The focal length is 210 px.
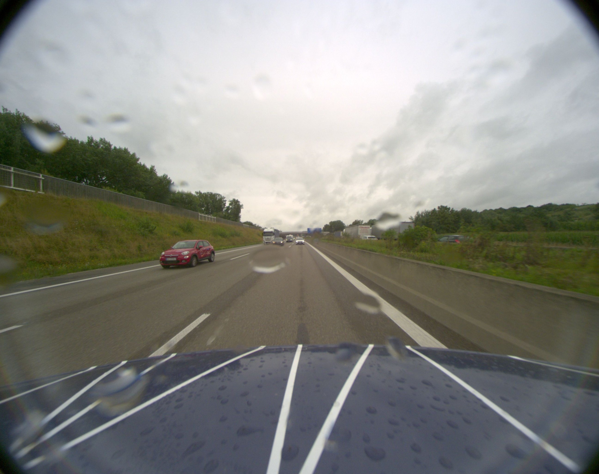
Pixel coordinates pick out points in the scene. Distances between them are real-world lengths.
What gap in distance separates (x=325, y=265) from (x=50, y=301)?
1047 cm

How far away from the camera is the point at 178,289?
7344 mm

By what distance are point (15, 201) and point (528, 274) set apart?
2987cm

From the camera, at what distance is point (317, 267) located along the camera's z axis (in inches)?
436

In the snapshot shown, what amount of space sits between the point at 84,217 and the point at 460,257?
30239mm

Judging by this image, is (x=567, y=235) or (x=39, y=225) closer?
(x=39, y=225)

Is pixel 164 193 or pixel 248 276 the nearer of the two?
pixel 248 276

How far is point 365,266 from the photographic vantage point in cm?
792

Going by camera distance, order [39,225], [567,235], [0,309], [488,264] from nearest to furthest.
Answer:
1. [488,264]
2. [0,309]
3. [39,225]
4. [567,235]

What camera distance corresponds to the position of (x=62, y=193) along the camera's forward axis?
22355 mm

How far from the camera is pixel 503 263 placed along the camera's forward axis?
436 cm

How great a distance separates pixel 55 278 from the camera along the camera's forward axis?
10672mm

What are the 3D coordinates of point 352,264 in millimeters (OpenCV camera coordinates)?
(2428, 1146, 9772)

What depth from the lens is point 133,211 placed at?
29339 mm

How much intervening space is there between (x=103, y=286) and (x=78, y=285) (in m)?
1.58

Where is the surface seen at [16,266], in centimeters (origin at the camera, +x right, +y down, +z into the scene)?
(-1597, 154, 1182)

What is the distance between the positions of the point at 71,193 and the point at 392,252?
32.9 meters

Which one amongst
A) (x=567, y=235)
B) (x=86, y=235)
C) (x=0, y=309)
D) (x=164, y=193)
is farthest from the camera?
(x=164, y=193)

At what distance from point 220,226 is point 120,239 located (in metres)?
38.5

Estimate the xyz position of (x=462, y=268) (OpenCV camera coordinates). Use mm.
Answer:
(3571, 633, 4655)

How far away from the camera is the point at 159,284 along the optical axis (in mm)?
8137

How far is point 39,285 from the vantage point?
877 cm

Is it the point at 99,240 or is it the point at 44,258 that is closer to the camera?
the point at 44,258
